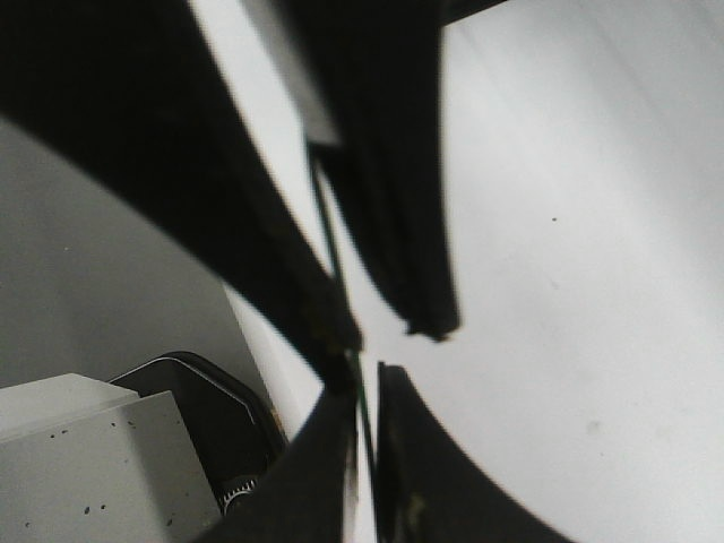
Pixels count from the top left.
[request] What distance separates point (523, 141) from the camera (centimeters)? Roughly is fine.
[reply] 26 cm.
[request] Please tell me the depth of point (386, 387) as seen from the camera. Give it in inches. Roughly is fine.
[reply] 4 in.
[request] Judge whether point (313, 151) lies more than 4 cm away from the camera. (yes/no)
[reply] Yes.
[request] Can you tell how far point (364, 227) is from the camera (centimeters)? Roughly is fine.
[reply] 7 cm.
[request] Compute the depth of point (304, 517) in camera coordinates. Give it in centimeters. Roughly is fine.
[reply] 7 cm.
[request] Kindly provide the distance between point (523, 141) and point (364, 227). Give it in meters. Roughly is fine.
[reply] 0.21 m.
